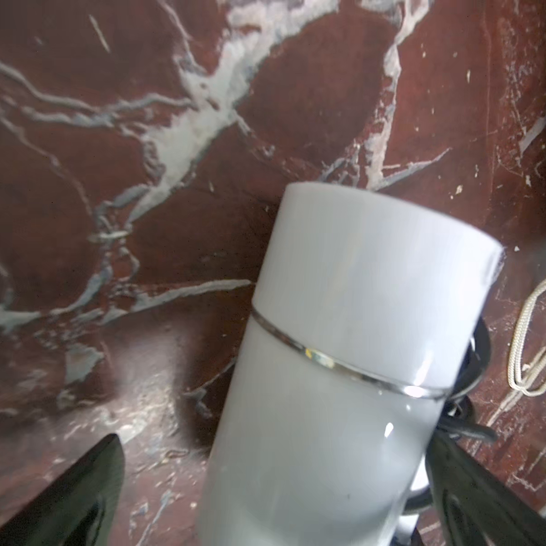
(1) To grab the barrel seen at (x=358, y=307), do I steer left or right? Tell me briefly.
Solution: With the gripper as reference, the barrel seen at (x=358, y=307) sits to the right.
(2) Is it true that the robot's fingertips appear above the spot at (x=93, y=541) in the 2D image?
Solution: Yes.
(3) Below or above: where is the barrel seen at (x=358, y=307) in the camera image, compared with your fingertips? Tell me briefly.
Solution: In the camera image, the barrel seen at (x=358, y=307) is above the fingertips.
